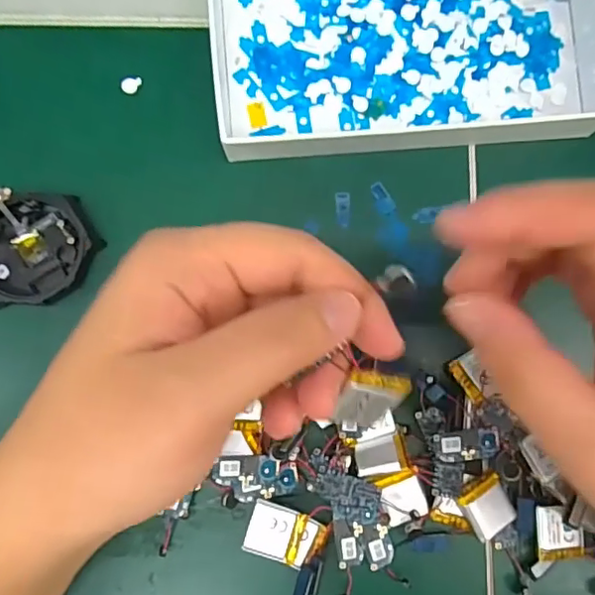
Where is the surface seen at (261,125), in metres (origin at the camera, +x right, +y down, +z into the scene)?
(-0.017, -0.081, 0.266)

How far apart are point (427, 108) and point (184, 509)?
212 millimetres

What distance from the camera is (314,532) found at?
0.237 meters

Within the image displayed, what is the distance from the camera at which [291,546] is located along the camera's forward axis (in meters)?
0.232

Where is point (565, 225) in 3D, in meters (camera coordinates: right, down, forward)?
(0.066, -0.018, 0.134)

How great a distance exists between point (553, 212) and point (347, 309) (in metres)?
0.058

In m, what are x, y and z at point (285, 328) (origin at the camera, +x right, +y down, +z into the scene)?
(-0.003, 0.008, 0.144)

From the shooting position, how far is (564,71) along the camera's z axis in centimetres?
26.6

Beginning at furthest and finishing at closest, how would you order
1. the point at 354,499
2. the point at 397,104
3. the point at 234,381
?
the point at 397,104 > the point at 354,499 > the point at 234,381

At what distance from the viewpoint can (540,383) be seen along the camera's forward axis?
0.147 m

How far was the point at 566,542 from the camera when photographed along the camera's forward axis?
0.235 meters

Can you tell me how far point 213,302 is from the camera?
156mm

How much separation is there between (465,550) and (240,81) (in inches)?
9.32

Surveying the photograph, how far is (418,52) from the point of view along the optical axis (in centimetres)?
26.7

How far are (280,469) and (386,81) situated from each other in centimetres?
18.5

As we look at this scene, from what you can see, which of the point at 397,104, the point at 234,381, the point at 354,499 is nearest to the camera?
the point at 234,381

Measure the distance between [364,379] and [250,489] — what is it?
0.097 metres

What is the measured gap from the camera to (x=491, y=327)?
0.152m

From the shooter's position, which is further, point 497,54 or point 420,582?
point 497,54

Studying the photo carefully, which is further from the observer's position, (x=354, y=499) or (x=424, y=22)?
(x=424, y=22)

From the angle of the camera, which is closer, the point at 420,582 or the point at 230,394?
the point at 230,394

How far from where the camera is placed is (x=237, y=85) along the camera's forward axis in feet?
0.877
